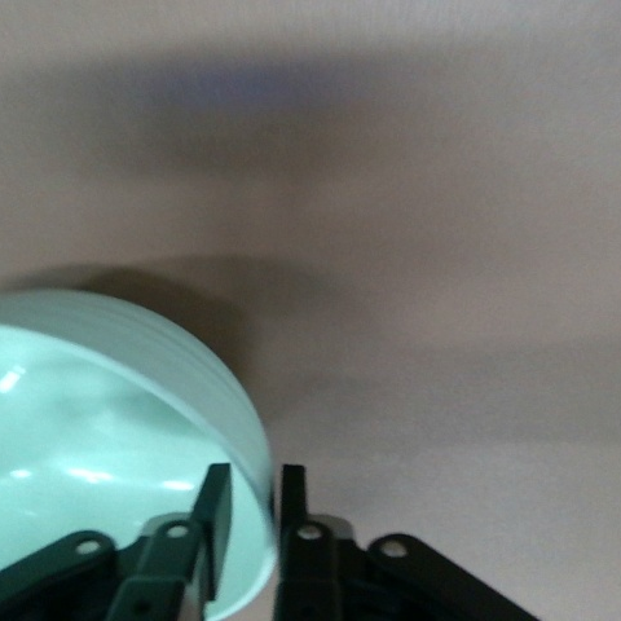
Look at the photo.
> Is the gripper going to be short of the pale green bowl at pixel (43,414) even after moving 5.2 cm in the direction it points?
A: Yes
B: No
B
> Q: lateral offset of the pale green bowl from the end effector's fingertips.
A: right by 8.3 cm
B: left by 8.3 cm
B
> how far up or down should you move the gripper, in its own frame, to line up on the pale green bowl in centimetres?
Up by 1.8 cm.
